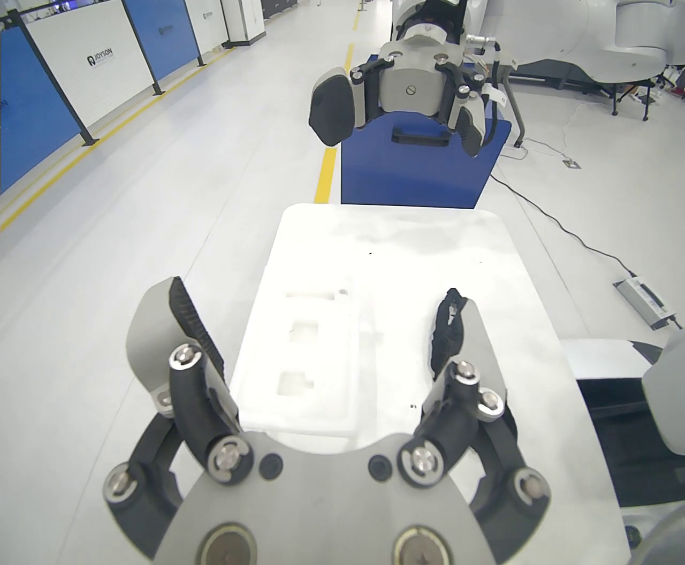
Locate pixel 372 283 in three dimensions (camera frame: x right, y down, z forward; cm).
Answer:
(9.7, -0.7, 56.2)

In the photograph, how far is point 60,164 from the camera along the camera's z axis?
2235mm

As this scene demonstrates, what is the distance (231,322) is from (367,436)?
958 mm

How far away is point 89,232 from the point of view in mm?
1613

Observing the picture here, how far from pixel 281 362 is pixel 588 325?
4.905 feet

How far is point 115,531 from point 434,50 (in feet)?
4.42

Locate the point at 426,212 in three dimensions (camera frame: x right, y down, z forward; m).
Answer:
(0.274, -0.208, 0.708)

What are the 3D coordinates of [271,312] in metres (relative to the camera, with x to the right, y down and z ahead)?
(-0.109, 0.048, 0.492)

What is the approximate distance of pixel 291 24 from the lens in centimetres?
530.2

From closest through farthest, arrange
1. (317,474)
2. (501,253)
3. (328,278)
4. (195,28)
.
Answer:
1. (317,474)
2. (328,278)
3. (501,253)
4. (195,28)

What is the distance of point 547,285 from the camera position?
128.3 cm

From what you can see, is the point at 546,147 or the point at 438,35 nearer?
the point at 438,35

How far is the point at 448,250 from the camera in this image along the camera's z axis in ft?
2.02

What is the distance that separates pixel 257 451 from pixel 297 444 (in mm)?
372

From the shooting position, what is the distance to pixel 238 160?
208.0 centimetres

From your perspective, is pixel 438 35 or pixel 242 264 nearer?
pixel 438 35

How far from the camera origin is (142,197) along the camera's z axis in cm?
182.2

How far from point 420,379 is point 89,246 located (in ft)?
6.68

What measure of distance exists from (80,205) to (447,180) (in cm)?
247.4

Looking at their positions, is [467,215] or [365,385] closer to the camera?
[365,385]

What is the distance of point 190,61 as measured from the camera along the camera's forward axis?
3.75 meters

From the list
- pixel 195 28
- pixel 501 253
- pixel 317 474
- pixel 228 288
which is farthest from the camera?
pixel 195 28

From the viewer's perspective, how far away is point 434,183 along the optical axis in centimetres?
70.3
